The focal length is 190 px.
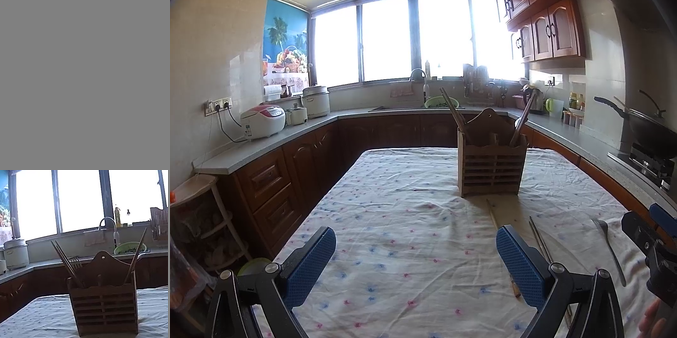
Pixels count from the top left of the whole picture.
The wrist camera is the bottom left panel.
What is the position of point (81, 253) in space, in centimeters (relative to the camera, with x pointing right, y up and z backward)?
(-2.9, 0.4, -223.1)

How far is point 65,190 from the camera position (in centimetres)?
247.4

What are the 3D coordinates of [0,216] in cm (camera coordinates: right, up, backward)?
(-113.6, 54.1, -240.6)

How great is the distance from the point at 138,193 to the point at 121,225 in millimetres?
493

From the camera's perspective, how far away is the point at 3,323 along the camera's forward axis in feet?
1.917

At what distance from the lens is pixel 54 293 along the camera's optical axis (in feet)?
5.809

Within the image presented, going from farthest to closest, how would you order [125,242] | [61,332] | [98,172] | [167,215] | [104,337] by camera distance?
[98,172], [125,242], [167,215], [61,332], [104,337]

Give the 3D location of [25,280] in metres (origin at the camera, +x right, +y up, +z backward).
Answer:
(-0.534, -0.220, -1.684)

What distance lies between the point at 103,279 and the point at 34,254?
2179 mm

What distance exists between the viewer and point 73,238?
2.269m

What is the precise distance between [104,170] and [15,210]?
135.4 cm

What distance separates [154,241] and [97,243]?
2.073ft

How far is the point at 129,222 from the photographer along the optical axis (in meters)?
2.057

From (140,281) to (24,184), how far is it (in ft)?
7.190

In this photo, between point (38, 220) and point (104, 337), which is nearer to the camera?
point (104, 337)

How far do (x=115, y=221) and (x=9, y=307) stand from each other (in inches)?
54.28

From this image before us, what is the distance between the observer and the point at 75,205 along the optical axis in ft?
8.036

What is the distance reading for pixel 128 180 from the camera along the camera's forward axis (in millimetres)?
2204

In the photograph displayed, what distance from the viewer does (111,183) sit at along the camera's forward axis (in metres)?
2.274

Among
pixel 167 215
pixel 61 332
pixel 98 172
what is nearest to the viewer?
pixel 61 332

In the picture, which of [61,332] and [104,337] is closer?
[104,337]

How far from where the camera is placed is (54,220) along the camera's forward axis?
2.540 m
